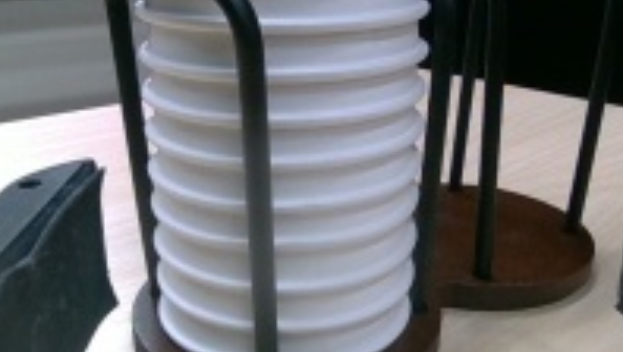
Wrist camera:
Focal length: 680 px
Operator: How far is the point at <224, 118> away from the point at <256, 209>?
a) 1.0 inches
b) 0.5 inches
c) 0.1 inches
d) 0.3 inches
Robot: a) 1.0 inches
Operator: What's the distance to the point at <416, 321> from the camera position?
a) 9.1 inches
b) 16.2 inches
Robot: a) 9.1 inches
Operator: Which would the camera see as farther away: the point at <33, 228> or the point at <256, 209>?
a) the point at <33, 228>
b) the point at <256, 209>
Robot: b) the point at <256, 209>
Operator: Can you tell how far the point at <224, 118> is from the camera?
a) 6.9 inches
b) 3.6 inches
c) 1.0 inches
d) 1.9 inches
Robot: a) 6.9 inches
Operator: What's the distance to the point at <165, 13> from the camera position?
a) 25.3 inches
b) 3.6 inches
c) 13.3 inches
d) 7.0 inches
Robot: d) 7.0 inches
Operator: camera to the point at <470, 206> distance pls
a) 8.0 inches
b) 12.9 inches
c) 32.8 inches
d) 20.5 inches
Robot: b) 12.9 inches
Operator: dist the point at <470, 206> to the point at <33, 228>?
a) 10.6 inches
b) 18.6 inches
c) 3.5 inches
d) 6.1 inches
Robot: a) 10.6 inches
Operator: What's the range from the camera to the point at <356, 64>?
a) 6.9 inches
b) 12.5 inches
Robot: a) 6.9 inches
